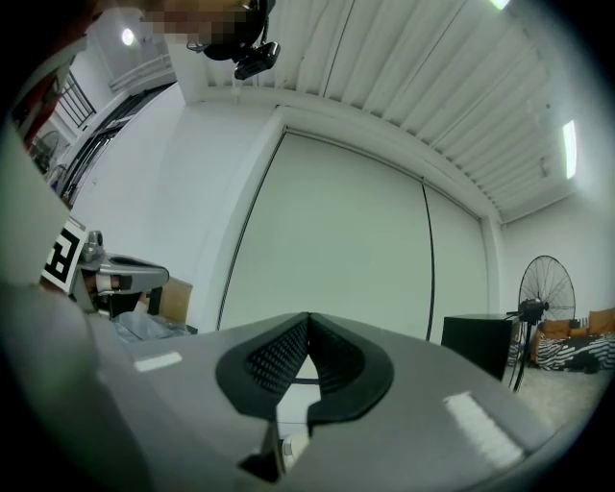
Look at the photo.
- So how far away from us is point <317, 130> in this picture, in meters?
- ~1.244 meters
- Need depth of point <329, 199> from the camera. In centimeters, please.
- ~111.8 centimeters
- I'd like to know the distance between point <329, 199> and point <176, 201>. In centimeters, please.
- ~109.5 centimeters
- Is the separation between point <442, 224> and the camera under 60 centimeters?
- nope
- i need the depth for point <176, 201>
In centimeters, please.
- ~72.9 centimeters
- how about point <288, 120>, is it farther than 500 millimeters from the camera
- yep
